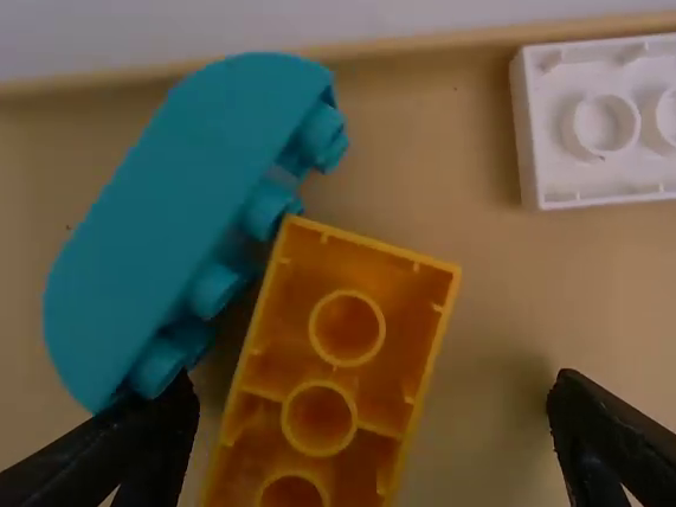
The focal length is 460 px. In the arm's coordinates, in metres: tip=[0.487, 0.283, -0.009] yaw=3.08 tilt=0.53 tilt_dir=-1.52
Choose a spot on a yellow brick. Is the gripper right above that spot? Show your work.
Yellow brick: at (381, 282)
Spot straight below the gripper: (370, 395)
Error right in the image ≈ 0.003 m
Error up in the image ≈ 0.023 m
Image right, in the arm's axes = (cos(yaw), sin(yaw)) = (cos(3.08), sin(3.08)) = (-0.998, 0.062)
Image up, in the arm's axes = (-sin(yaw), cos(yaw)) = (-0.062, -0.998)
Move = error right × image right + error up × image up = 0.003 × (-0.998, 0.062) + 0.023 × (-0.062, -0.998) = (-0.004, -0.023) m
New position = tip + move = (0.487, 0.283) + (-0.004, -0.023) = (0.483, 0.260) m
Distance to move = √((-0.004)² + (-0.023)²) = 0.023 m
Lined up (within 0.02 m)? 0.023 ≥ 0.02, so no
